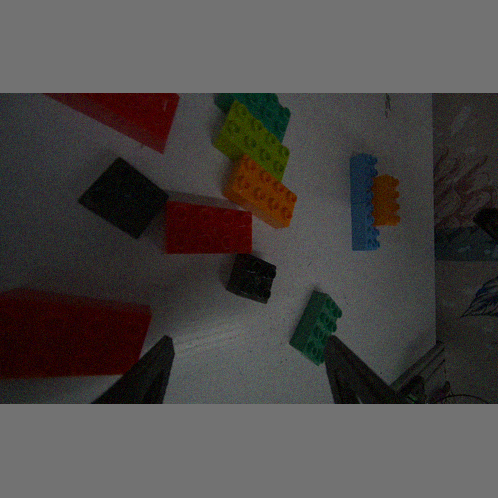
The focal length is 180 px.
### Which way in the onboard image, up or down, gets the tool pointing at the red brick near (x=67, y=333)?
In the picture, up.

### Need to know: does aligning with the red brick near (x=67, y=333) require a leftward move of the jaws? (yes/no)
yes

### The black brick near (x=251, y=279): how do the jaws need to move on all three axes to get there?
Go 3 millimetres to the right, 2 millimetres up and 51 millimetres forward.

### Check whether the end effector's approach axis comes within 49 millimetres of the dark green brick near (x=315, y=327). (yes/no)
no

